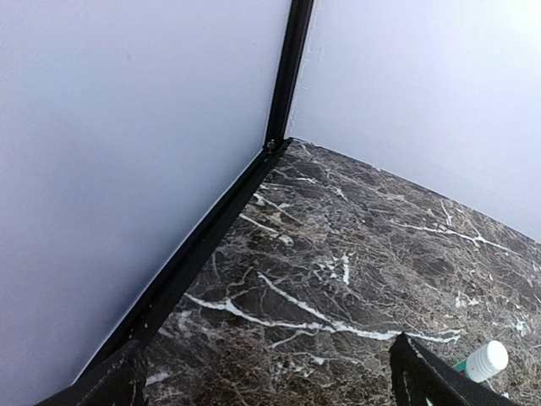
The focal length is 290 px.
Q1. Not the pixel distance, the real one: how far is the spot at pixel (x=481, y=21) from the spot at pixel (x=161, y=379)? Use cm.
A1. I get 59.1 cm.

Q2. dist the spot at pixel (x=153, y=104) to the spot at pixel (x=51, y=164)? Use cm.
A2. Somewhere around 9.0 cm.

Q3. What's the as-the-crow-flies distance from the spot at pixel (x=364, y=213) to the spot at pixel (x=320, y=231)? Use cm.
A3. 8.2 cm or so.

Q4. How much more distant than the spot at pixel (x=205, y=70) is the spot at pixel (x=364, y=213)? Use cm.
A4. Estimated 13.0 cm.

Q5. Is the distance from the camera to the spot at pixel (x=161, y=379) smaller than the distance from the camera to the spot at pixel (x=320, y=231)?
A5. yes

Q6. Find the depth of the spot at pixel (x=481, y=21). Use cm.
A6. 29.5 cm from the camera.

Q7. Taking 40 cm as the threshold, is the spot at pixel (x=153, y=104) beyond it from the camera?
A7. no

